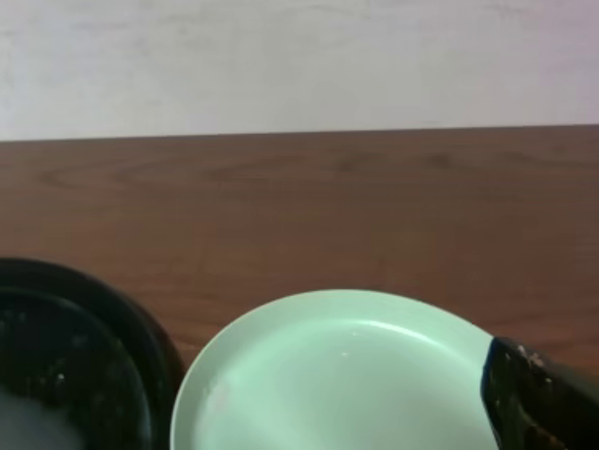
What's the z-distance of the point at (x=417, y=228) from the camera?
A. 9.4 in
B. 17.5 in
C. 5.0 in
B.
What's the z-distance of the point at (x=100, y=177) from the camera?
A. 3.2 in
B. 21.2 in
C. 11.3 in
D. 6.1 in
B.
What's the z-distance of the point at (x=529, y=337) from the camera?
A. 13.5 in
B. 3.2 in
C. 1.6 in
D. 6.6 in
A.
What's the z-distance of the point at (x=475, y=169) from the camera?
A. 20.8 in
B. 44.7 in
A.
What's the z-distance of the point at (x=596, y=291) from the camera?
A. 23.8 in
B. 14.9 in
B.
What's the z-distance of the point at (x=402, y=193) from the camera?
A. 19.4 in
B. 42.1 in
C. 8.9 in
A.
